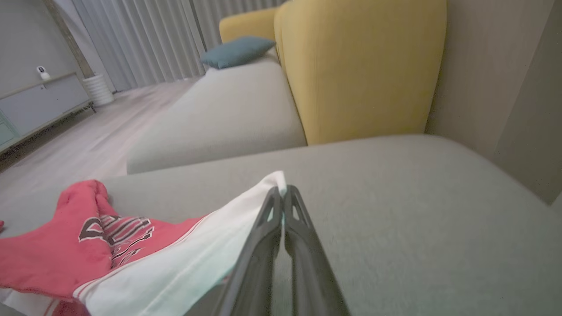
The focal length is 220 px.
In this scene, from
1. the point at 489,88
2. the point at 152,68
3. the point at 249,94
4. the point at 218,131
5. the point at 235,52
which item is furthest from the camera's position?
the point at 152,68

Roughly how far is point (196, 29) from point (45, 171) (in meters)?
2.712

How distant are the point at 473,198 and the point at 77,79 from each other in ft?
11.786

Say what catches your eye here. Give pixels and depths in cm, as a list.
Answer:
- garment (41, 259): 22.7 cm

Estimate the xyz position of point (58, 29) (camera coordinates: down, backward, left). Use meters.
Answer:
(-1.618, -2.664, 2.774)

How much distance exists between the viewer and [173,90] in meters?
3.023

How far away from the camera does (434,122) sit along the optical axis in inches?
21.73

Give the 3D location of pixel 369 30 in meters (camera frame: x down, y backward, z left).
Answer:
(-0.254, -0.451, -0.176)

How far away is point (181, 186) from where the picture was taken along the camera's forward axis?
1.326ft

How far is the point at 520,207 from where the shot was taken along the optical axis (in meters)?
0.264

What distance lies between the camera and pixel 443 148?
411 mm

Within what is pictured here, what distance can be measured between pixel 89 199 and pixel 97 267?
151 mm

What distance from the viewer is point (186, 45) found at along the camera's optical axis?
3401 millimetres

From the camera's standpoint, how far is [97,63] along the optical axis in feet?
10.827

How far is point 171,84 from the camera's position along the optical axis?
135.31 inches

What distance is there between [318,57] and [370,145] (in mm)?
221

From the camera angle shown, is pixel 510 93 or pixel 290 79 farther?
pixel 290 79

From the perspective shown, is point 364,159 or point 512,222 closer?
point 512,222
